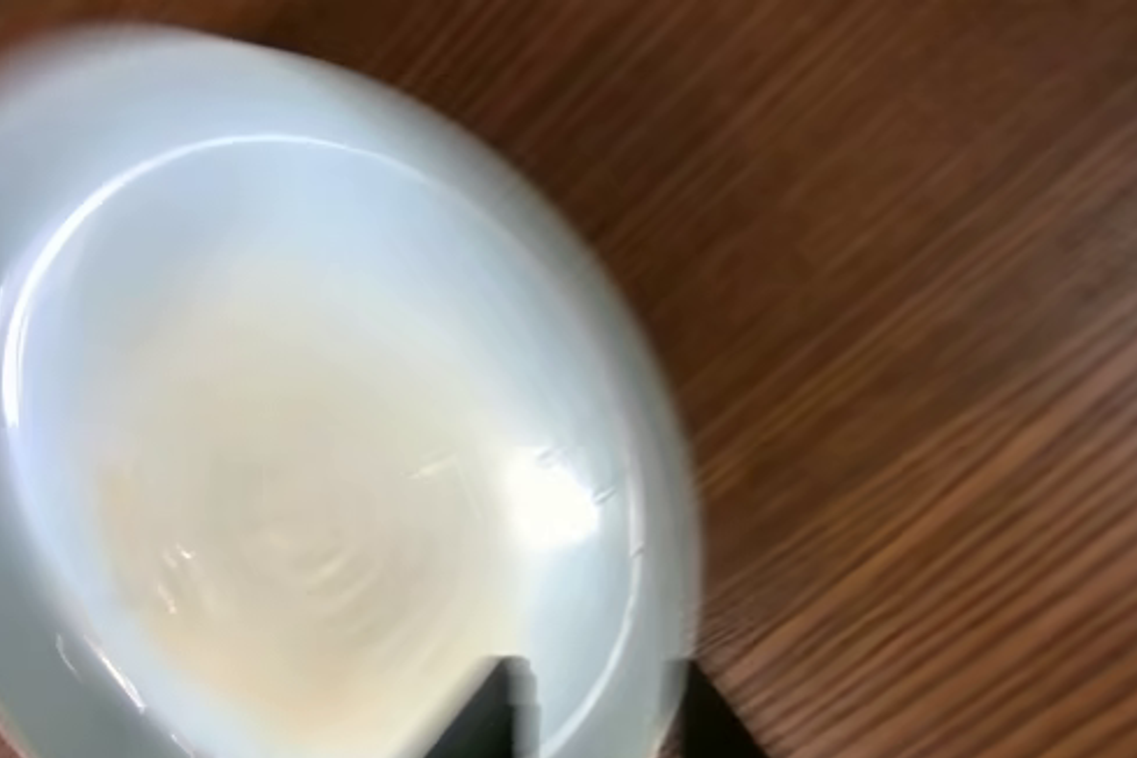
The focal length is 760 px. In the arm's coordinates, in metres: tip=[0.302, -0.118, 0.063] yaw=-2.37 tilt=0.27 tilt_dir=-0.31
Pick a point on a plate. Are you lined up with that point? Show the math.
Plate: pixel (259, 468)
Spot straight below the gripper: (640, 519)
Error right in the picture: about -0.088 m
Error up in the picture: about 0.007 m
Picture right, in the arm's axes = (cos(yaw), sin(yaw)) = (cos(-2.37), sin(-2.37)) = (-0.717, -0.697)
Picture up, in the arm's axes = (-sin(yaw), cos(yaw)) = (0.697, -0.717)
Move = error right * picture right + error up * picture up = -0.088 * (-0.717, -0.697) + 0.007 * (0.697, -0.717) = (0.068, 0.056) m
Goal = tip + move = (0.302, -0.118) + (0.068, 0.056) = (0.370, -0.062) m
Distance to move = sqrt(0.068^2 + 0.056^2) = 0.088 m
Lined up (within 0.02 m)? 0.088 >= 0.02, so no
